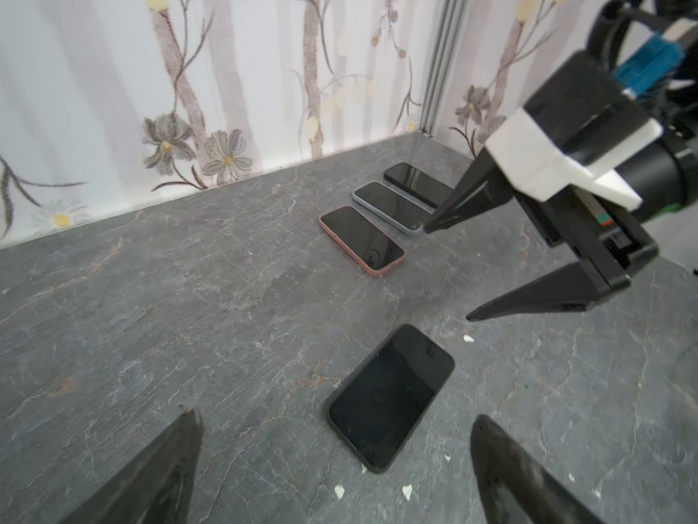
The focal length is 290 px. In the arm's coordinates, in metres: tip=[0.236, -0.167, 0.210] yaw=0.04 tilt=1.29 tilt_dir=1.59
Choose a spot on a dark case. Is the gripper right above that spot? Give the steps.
Dark case: pixel (375, 470)
Spot straight below the gripper: below the picture
Error right in the picture ≈ 0.049 m
Error up in the picture ≈ 0.038 m
Picture right, in the arm's axes = (cos(yaw), sin(yaw)) = (cos(0.04), sin(0.04)) = (0.999, 0.040)
Picture up, in the arm's axes = (-sin(yaw), cos(yaw)) = (-0.040, 0.999)
Move = error right × picture right + error up × picture up = 0.049 × (0.999, 0.040) + 0.038 × (-0.040, 0.999) = (0.047, 0.040) m
Target = tip + move = (0.236, -0.167) + (0.047, 0.040) = (0.283, -0.127) m
Length of the move = √(0.047² + 0.040²) = 0.062 m
Lined up (within 0.02 m)? 0.062 ≥ 0.02, so no
